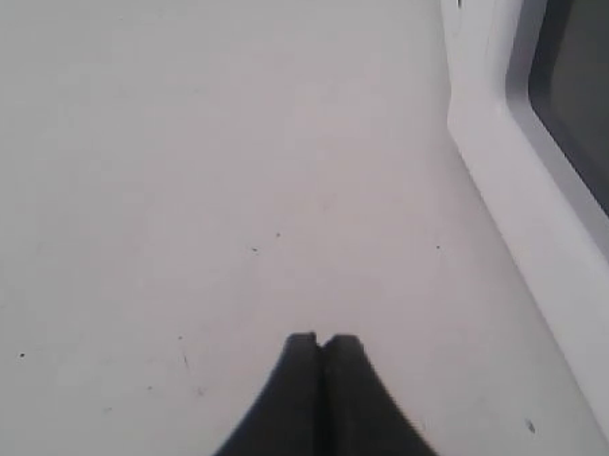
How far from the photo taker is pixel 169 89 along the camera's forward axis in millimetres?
426

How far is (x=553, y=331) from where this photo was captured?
0.280 meters

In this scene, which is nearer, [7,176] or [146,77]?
[7,176]

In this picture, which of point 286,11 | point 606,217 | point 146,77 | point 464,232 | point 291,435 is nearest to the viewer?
point 291,435

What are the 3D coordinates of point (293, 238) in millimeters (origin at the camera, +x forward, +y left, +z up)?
(326, 6, -5)

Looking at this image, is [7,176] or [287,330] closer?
[287,330]

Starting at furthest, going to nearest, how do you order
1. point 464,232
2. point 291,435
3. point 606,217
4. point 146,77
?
1. point 146,77
2. point 464,232
3. point 606,217
4. point 291,435

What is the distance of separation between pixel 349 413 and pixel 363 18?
45.6 cm

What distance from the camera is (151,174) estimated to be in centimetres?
36.2

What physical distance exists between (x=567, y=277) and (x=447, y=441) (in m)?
0.078

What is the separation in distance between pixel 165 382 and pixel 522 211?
0.168 m

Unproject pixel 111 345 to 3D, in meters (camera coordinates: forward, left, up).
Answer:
(0.278, 0.080, -0.048)

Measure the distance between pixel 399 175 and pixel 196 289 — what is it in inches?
5.18

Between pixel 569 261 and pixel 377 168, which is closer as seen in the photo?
pixel 569 261

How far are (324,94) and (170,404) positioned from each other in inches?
9.23

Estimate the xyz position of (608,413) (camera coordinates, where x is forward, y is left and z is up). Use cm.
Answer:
(24.3, -11.0, -6.7)

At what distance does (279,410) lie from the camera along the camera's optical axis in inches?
3.51

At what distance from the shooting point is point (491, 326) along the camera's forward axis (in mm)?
286

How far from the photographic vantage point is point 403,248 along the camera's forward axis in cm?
32.1

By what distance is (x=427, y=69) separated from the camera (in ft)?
1.468

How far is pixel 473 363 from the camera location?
0.272 meters

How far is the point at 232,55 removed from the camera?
1.506 feet

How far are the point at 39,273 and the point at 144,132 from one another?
4.60 inches
